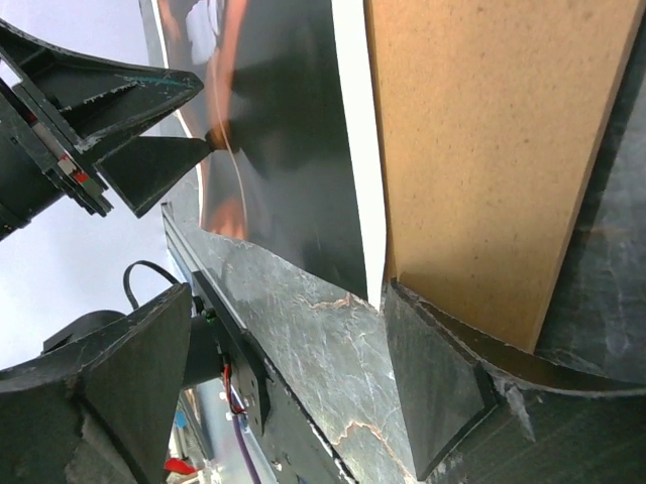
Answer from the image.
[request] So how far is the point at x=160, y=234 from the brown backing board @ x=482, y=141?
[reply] 0.635 m.
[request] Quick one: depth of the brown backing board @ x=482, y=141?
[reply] 0.110 m.
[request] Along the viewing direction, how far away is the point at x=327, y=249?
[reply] 0.198 m.
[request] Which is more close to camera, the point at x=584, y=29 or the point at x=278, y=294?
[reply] The point at x=584, y=29.
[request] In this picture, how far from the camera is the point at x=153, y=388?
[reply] 0.104 m.
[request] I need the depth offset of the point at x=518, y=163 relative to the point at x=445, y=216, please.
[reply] -0.023 m.
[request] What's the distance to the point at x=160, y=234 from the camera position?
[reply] 0.672 m.
